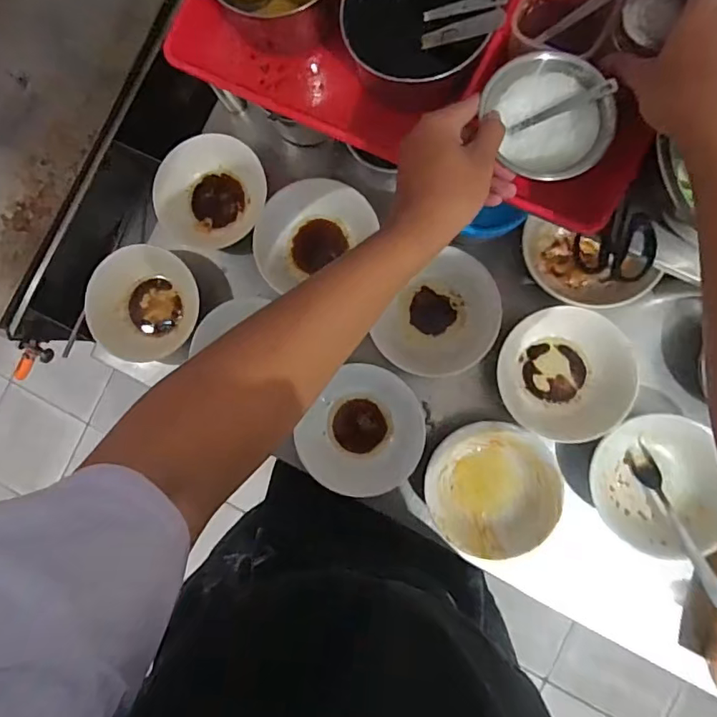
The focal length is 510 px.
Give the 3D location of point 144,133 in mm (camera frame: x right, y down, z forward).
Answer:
(-343, -361, 758)

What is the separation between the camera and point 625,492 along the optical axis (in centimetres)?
66.6

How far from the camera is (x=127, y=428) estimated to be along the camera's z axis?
33.2cm

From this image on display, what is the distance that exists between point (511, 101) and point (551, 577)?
641 mm

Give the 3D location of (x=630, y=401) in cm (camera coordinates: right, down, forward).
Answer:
(31.0, 4.6, 62.6)

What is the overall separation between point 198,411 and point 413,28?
452 mm

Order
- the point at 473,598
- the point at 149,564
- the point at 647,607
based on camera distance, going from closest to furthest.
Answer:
the point at 149,564 → the point at 473,598 → the point at 647,607

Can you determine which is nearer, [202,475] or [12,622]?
[12,622]

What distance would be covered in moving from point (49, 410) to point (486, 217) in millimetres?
1632

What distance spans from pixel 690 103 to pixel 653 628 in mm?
635

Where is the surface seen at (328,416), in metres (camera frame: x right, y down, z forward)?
(-0.042, 0.071, 0.664)

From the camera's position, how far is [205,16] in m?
0.508

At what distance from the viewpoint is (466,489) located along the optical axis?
2.196 feet

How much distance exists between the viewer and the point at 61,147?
0.693m

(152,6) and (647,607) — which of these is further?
(647,607)

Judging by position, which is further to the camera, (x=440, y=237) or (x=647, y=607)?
(x=647, y=607)

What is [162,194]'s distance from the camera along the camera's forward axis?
2.138 feet

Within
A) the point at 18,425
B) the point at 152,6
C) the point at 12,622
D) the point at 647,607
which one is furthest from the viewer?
the point at 18,425

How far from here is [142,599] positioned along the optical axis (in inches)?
10.79

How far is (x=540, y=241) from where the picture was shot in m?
0.648

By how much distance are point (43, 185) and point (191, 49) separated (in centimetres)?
35.3

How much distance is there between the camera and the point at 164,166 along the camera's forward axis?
646 mm

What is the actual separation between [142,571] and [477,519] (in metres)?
0.472
